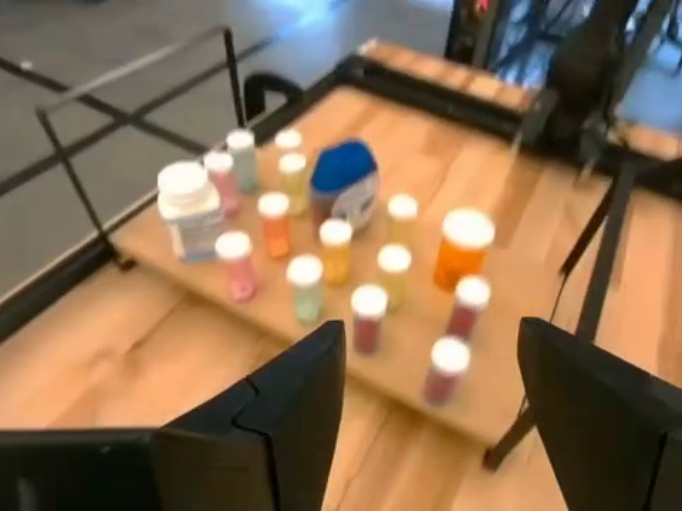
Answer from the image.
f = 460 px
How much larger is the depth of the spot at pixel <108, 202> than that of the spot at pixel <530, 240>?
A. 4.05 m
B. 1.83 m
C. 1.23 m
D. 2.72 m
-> C
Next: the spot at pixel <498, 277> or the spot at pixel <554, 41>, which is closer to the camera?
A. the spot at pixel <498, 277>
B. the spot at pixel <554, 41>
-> A
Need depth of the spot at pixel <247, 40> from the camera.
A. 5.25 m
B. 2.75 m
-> B
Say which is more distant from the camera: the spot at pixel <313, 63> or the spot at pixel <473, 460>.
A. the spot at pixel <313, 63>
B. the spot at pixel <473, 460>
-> A
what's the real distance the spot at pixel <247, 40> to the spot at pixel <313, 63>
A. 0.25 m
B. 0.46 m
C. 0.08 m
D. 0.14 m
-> B
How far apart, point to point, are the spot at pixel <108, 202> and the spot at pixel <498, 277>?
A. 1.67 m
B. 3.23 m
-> A
